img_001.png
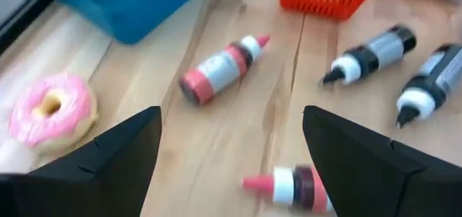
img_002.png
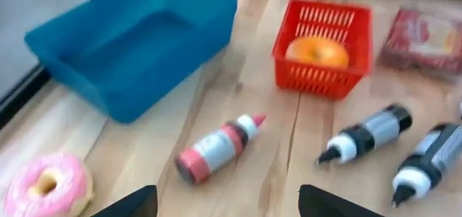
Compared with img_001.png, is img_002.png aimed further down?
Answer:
no
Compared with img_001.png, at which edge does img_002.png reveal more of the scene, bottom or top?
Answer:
top
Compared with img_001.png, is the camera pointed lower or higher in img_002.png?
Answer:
higher
